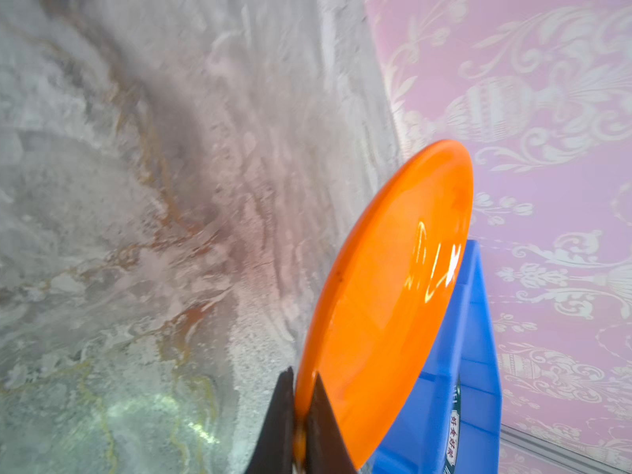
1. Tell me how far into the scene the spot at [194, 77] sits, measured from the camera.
It's about 15.3 cm away.
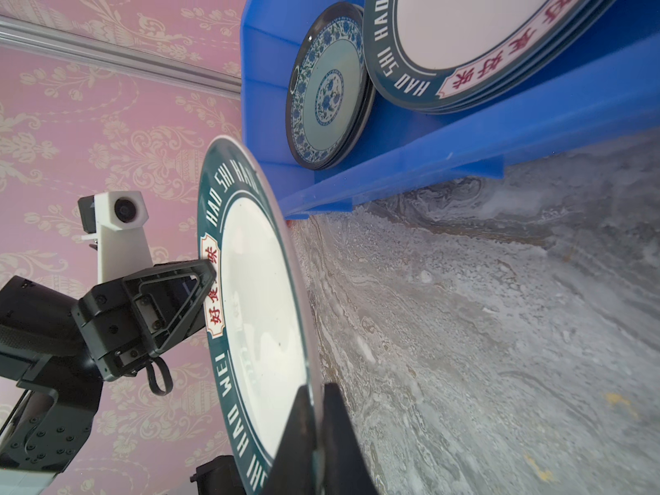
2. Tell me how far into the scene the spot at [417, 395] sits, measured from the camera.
It's about 24.9 cm away.
